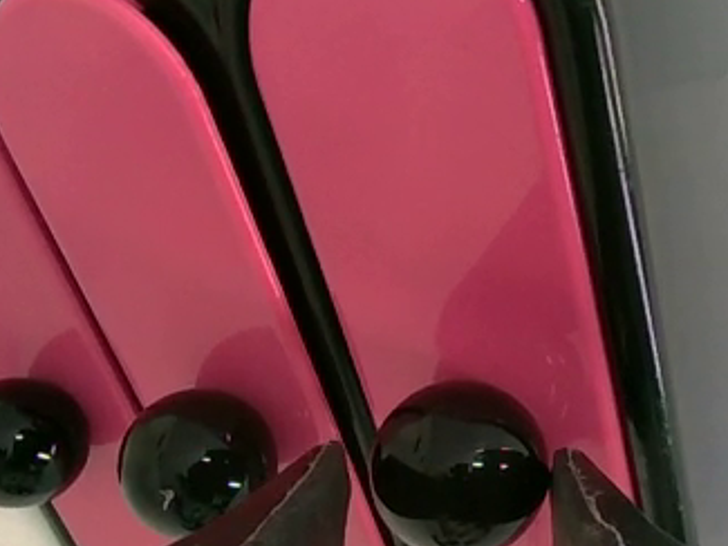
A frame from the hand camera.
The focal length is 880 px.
Compute the depth of the spot at (704, 260) in camera coordinates. Answer in mm.
162mm
Verify: the spot at (330, 305) has smaller depth from the camera than the spot at (267, 16).
No
Let me know the depth of the spot at (28, 137). Answer in mm.
176mm
Work out how far the spot at (500, 30) is from the camera's viewpoint. Answer in mm.
125mm
What depth would a depth sensor at the camera report for the spot at (131, 57)? Answer in mm.
156mm
In this picture, how far from the camera is the spot at (449, 260)? Answer in mm.
146mm
What is the direct line distance between the spot at (704, 260) and the spot at (500, 30)? Answer in mm.
66mm
distance the spot at (267, 16) and the spot at (330, 305)
Answer in mm.
51mm
